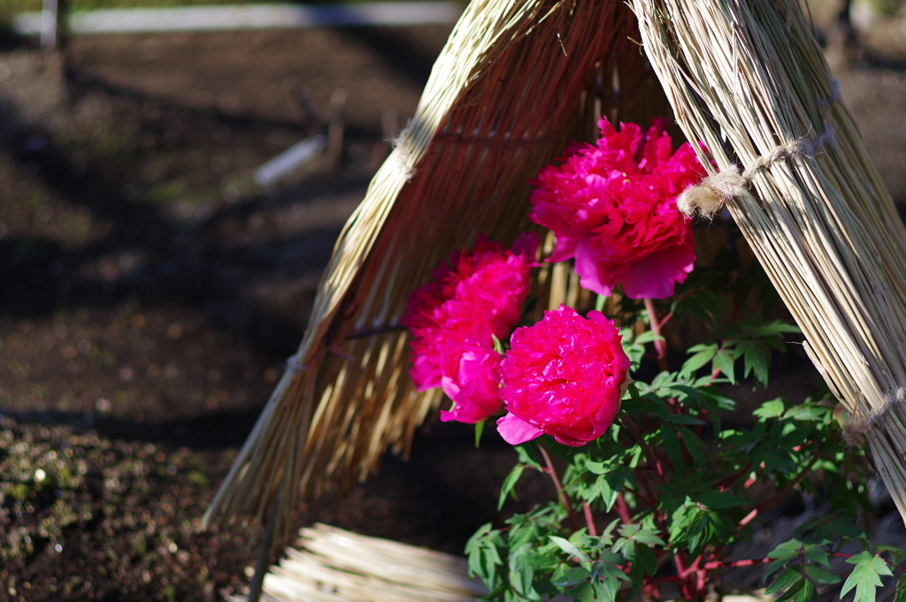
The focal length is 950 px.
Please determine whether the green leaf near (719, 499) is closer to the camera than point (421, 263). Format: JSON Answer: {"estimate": true}
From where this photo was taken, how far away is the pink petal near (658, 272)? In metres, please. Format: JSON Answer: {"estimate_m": 0.798}
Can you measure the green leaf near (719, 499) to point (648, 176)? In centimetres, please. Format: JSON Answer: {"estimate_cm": 27.8}
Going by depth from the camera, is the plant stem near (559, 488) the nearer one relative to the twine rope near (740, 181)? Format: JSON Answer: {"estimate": false}
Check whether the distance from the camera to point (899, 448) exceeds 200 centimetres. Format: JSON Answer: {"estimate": false}
